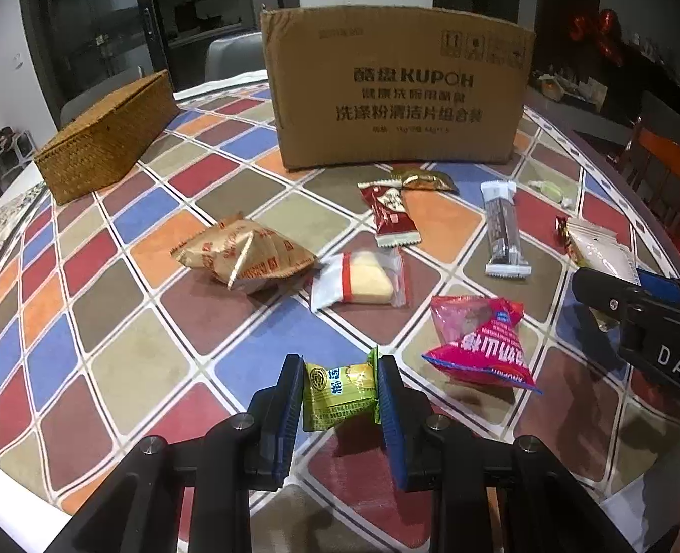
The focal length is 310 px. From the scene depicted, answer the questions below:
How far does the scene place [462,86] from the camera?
210mm

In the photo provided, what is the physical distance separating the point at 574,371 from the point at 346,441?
0.14m

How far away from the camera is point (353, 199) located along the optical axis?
0.805 feet

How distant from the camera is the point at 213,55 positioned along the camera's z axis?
57.8cm

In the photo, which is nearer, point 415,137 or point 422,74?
point 422,74

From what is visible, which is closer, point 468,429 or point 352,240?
point 468,429

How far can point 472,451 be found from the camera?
6.0 centimetres

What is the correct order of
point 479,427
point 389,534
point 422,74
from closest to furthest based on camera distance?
point 389,534 < point 479,427 < point 422,74

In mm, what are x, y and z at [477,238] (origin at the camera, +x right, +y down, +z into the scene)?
(102, -29, 212)

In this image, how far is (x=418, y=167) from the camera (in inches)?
10.76

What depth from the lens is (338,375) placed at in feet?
0.36

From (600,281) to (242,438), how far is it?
163 millimetres

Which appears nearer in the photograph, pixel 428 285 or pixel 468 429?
pixel 468 429

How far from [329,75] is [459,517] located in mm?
259

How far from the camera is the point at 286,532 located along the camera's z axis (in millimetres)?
103

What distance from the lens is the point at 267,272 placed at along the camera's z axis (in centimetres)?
17.2

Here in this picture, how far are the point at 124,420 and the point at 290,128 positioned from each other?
249mm

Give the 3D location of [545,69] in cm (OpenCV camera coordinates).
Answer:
(161.4, -164.9, 161.3)

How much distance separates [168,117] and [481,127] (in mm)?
485

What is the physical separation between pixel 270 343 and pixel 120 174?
33.9cm

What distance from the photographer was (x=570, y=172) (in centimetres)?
28.0

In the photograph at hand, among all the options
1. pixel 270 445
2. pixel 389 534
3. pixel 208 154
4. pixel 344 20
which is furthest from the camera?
pixel 208 154

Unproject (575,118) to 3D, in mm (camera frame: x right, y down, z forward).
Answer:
(1785, -1216, 1611)
